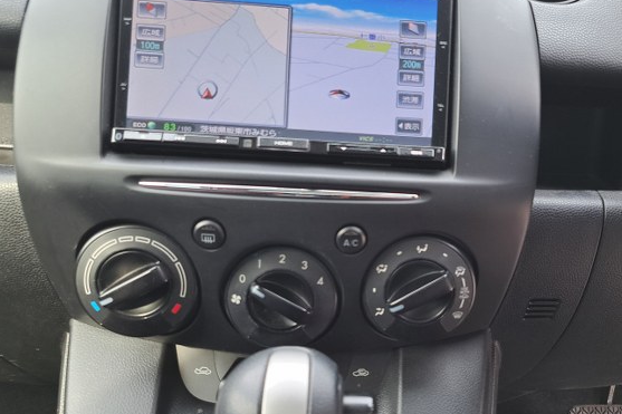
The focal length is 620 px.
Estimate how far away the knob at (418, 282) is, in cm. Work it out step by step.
Edge pixels: (362, 289), (476, 289)
Real span ≈ 5.8 cm
Apparent span = 476 − 362 = 114 px
Distance from the camera = focal length × real span / apparent span = 620 × 5.8 / 114 = 31.5 cm
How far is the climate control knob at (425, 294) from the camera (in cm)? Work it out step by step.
Edge pixels: (362, 288), (476, 288)
Real span ≈ 5.8 cm
Apparent span = 476 − 362 = 114 px
Distance from the camera = focal length × real span / apparent span = 620 × 5.8 / 114 = 31.5 cm
